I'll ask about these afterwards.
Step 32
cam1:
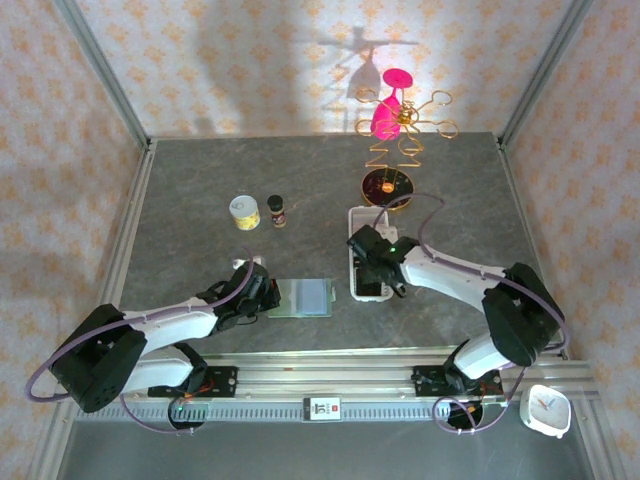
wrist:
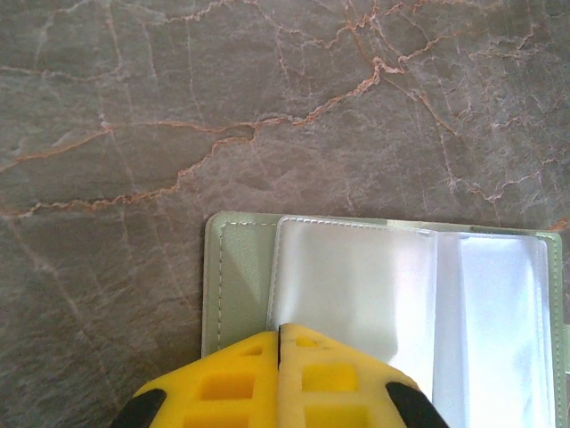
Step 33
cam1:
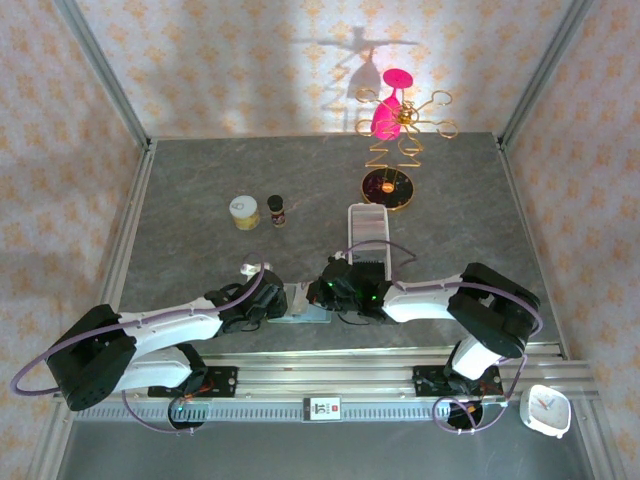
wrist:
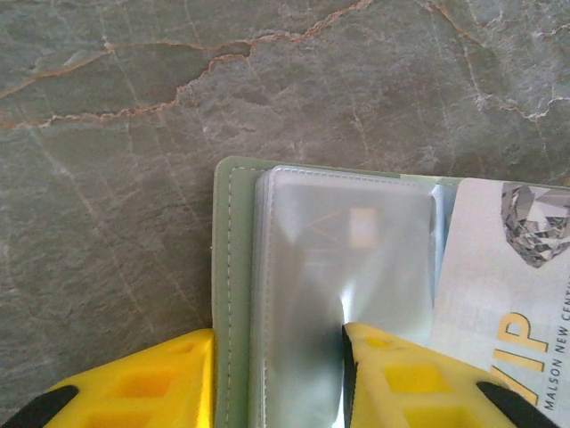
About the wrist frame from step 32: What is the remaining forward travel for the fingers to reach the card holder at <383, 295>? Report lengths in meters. 0.021
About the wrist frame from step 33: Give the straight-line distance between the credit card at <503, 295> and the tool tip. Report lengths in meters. 0.064
